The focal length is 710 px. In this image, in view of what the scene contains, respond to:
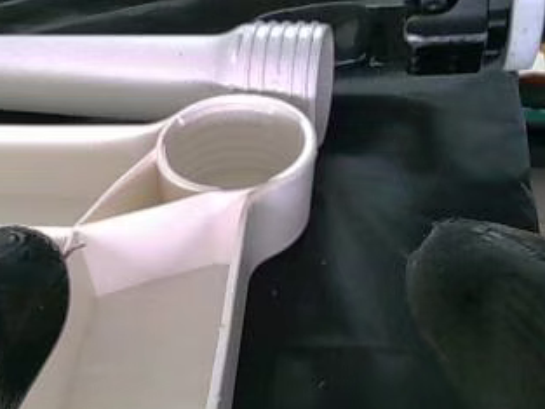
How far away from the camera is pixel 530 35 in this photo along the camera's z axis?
0.908 ft

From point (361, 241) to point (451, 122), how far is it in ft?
0.296

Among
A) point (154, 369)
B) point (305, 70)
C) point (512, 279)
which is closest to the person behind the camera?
point (512, 279)

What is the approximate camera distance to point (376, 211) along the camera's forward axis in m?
0.307

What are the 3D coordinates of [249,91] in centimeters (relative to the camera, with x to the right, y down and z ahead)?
(-1.0, -4.8, 29.9)

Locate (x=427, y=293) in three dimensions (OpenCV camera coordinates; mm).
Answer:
(21, 12, 98)

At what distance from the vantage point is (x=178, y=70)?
315mm

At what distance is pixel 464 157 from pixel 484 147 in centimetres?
1.2

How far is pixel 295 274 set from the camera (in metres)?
0.281

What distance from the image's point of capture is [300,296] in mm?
272

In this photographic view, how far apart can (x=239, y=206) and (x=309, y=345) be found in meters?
0.058

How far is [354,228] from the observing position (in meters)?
0.300

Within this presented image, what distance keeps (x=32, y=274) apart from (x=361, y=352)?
0.187 meters

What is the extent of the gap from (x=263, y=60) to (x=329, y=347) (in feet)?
0.405

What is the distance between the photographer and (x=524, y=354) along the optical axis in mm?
78

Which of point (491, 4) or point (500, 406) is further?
point (491, 4)

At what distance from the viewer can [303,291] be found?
0.900 feet

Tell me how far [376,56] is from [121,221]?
14.7 centimetres

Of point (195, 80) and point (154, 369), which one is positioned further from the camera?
point (195, 80)

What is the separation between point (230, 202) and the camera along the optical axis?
0.240 metres

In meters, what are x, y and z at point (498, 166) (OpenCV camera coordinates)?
(0.099, -0.017, 0.324)

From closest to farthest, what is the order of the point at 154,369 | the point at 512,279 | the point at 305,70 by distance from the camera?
the point at 512,279, the point at 154,369, the point at 305,70
